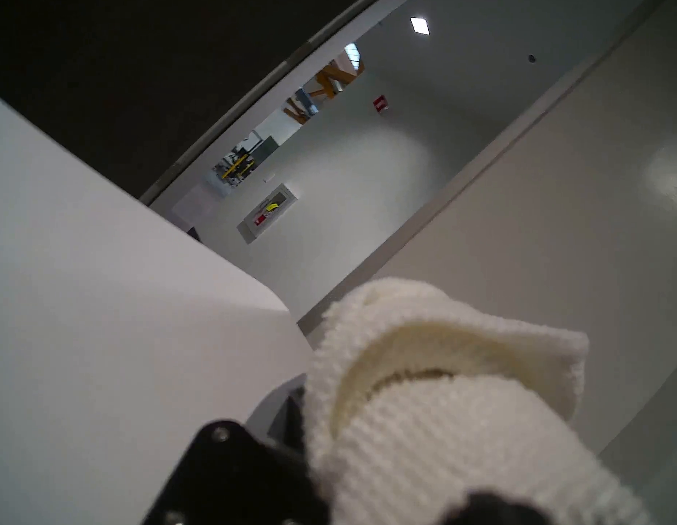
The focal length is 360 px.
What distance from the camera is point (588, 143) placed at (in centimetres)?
56.4

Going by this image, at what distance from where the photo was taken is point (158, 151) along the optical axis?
115.5cm

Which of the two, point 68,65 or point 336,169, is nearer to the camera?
point 68,65

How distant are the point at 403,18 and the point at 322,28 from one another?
184.6cm

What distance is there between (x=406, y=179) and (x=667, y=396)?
252.3cm

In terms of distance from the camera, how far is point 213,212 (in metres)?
3.849

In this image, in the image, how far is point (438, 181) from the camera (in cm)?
258.7

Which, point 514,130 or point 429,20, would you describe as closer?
point 514,130

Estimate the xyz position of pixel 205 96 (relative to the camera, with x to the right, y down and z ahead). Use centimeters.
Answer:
(-44.1, -54.8, 113.3)

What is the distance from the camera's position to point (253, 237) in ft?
10.884

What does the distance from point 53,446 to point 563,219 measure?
2.105ft

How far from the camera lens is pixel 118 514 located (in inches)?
4.81

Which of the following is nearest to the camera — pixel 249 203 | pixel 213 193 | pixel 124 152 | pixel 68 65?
pixel 68 65

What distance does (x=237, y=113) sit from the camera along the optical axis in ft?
4.089

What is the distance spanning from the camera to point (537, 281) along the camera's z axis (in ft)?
1.662

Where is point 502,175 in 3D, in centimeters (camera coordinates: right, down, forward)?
(29.7, -15.9, 61.9)

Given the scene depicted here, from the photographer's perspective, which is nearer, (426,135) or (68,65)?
(68,65)

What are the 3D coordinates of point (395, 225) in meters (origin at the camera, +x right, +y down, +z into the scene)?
(0.424, -0.271, 2.591)

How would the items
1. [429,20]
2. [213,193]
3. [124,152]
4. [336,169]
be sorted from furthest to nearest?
[213,193], [336,169], [429,20], [124,152]

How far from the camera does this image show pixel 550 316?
18.68 inches

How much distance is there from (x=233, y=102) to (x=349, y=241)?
1.644 metres

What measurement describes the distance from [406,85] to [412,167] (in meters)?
1.071

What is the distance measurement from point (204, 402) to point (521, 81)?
256.8cm
